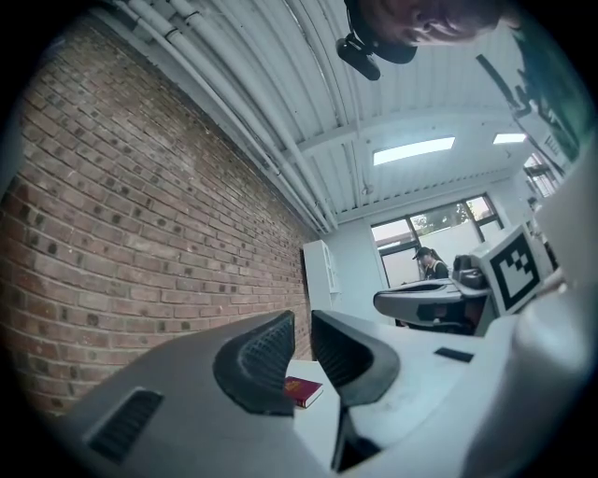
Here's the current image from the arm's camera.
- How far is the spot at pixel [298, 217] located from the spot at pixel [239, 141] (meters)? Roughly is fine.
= 1.3
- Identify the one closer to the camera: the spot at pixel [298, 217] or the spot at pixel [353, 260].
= spot at pixel [298, 217]
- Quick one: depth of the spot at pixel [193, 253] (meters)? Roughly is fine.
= 0.6
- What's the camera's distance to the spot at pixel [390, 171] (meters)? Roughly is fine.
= 2.0
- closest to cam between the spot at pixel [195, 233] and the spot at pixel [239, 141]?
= spot at pixel [195, 233]
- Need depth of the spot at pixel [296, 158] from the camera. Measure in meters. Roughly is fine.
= 1.3
